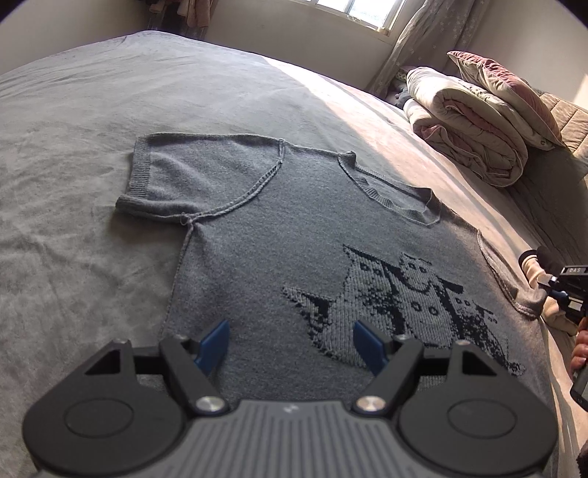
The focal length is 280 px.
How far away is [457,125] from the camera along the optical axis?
2.444 ft

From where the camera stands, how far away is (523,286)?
0.36 metres

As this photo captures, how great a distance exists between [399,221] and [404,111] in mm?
1151

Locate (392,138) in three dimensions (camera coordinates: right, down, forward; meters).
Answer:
(0.269, -0.316, 0.636)

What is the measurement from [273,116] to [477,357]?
0.48 metres

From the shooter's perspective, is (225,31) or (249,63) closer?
(249,63)

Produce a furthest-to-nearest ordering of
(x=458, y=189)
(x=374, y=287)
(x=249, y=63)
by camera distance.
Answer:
(x=249, y=63) → (x=458, y=189) → (x=374, y=287)

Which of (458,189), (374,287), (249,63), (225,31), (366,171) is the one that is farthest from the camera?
(225,31)

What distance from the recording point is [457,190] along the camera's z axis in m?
0.54

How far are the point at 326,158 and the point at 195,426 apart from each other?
36.4 centimetres

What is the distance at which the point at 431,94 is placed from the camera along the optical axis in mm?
728

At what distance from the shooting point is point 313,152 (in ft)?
1.18

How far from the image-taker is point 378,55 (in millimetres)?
1720

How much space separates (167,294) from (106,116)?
30.8 cm

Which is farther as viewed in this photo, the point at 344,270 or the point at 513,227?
the point at 513,227

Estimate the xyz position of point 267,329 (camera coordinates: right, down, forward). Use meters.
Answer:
(-0.014, 0.043, 0.164)

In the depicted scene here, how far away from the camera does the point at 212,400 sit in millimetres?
61

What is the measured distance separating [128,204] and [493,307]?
0.41 metres

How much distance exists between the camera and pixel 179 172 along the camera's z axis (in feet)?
0.76

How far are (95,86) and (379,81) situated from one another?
2.08 meters

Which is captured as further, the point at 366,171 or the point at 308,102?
the point at 308,102

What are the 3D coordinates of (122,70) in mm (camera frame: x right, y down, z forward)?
(-397, -445, 444)

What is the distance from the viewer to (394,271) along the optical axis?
0.25 meters
